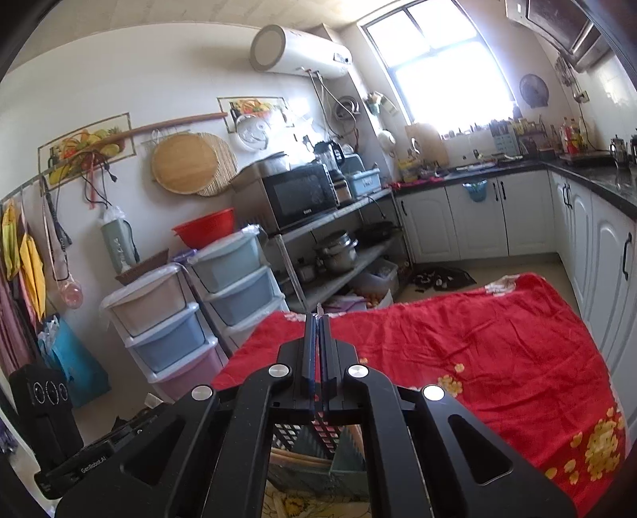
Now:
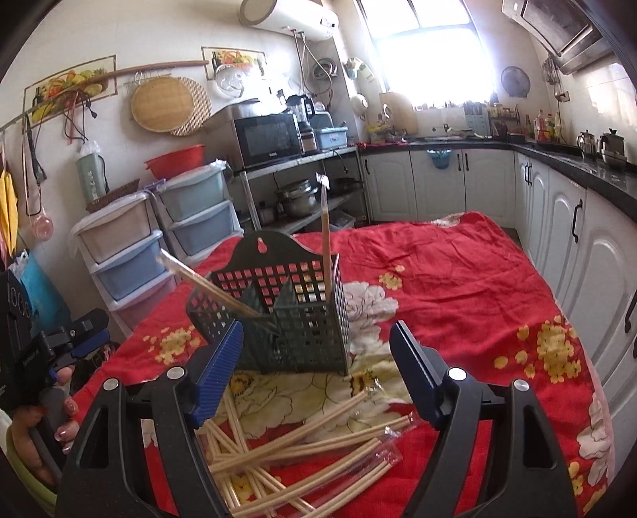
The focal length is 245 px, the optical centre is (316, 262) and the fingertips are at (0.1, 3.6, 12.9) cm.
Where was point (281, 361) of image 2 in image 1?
[335, 491]
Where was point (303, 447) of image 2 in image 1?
out of view
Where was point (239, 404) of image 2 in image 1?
out of view
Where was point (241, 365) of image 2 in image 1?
[295, 488]
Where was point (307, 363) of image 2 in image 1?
[363, 494]
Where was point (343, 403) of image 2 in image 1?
out of view
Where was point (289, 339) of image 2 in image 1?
[345, 483]
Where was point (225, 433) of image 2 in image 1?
out of view
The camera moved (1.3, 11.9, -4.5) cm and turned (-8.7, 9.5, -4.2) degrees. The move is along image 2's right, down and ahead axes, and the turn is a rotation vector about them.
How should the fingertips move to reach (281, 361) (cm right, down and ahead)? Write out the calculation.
Same point in image 1: (335, 491)
Lens distortion: too large to triangulate
Depth by eye ≈ 27.1 cm
Right of the camera ≈ -4.1 cm
Down from the camera ≈ 11.7 cm
Offset = (right, down, depth) − fingertips = (-4.1, 11.7, 27.1) − (0.1, 3.6, 12.9) = (-4.2, 8.1, 14.2) cm
Is that point where the fingertips would close? no
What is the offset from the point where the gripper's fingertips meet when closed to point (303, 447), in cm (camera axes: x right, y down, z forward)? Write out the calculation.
Same point in image 1: out of view, so can't triangulate
Depth by eye ≈ 17.9 cm
Right of the camera ≈ -1.2 cm
Down from the camera ≈ 17.1 cm
Offset = (right, down, depth) − fingertips = (-1.2, 17.1, 17.9) − (0.1, 3.6, 12.9) = (-1.3, 13.5, 5.0) cm
Is that point where the fingertips would close? no
